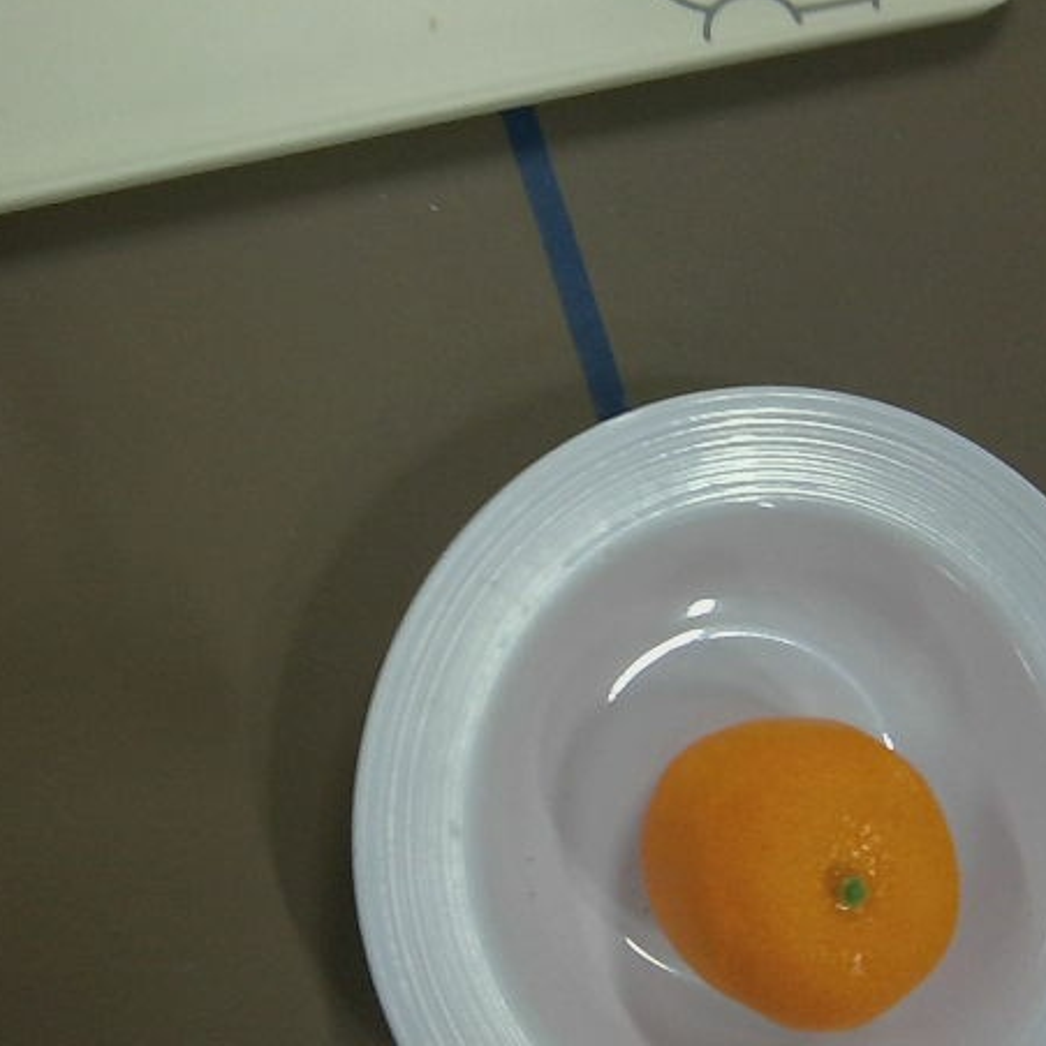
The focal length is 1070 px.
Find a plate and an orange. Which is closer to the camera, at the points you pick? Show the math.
Plate: pixel (723, 558), depth ≈ 28.7 cm
Orange: pixel (801, 862), depth ≈ 24.2 cm
Compare the depths: 24.2 < 28.7
Closer to the camera: orange
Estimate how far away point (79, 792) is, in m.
0.280
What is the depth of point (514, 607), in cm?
26.7
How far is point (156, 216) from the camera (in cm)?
29.5
